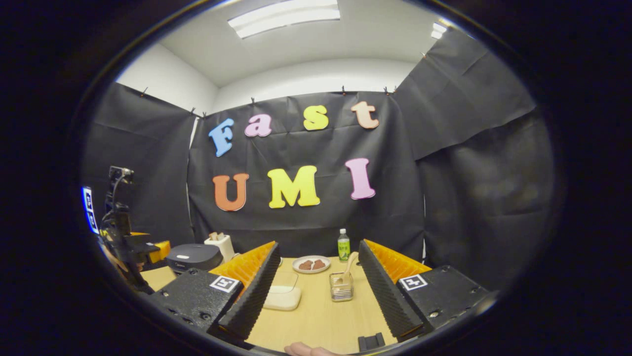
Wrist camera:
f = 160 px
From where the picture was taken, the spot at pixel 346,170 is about 99.0 cm away.
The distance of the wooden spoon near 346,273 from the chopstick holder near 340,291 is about 7.6 cm.
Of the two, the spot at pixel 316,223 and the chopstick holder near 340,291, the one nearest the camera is the chopstick holder near 340,291.
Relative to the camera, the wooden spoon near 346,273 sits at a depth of 41.5 cm.
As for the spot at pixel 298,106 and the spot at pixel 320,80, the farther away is the spot at pixel 320,80.
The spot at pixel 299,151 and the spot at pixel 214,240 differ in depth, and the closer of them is the spot at pixel 214,240.
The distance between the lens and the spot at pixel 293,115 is 109.3 cm.
